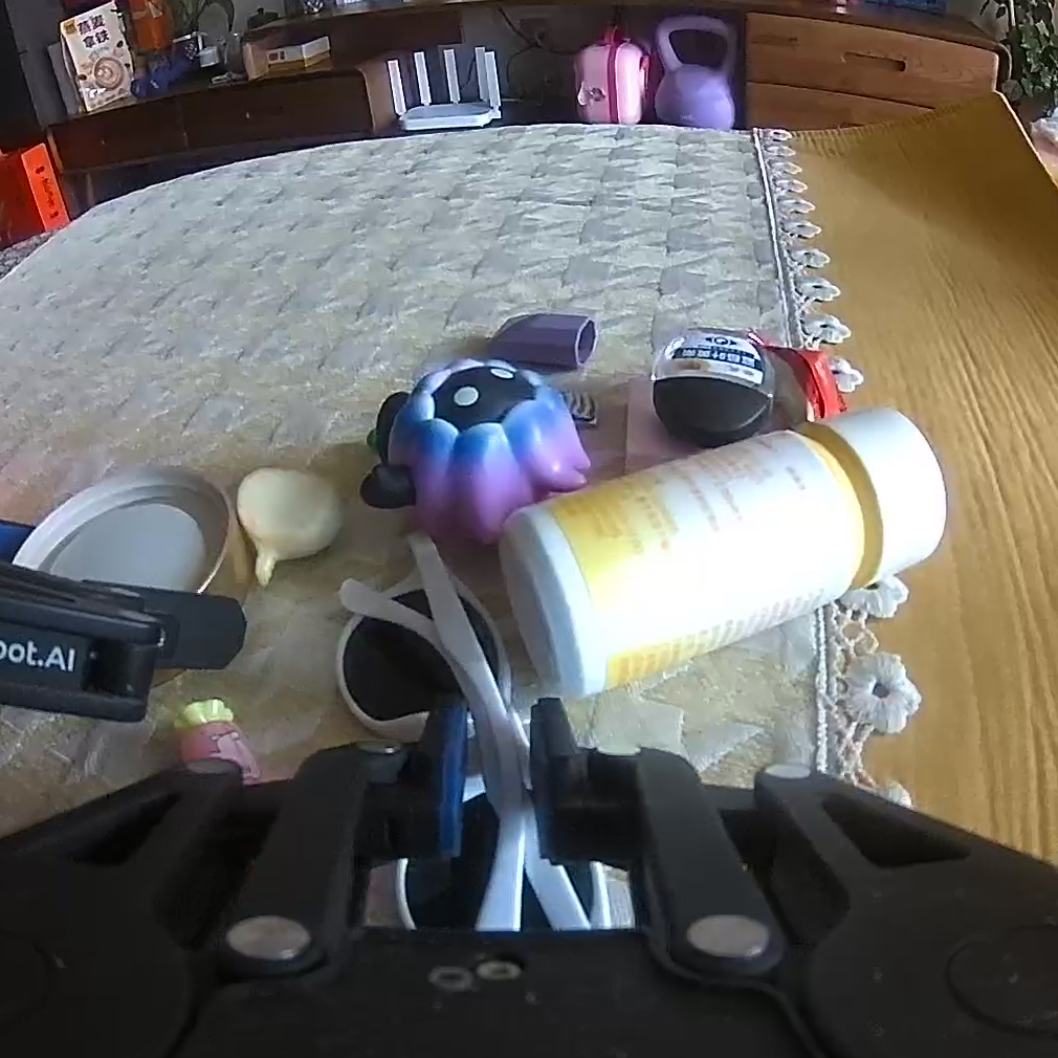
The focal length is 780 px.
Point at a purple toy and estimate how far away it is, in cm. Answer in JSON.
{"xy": [479, 443], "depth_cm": 18.9}
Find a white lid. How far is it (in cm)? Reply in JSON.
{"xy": [904, 471], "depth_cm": 16.8}
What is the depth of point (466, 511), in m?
0.193
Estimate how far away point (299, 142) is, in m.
1.695
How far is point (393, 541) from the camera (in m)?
0.228
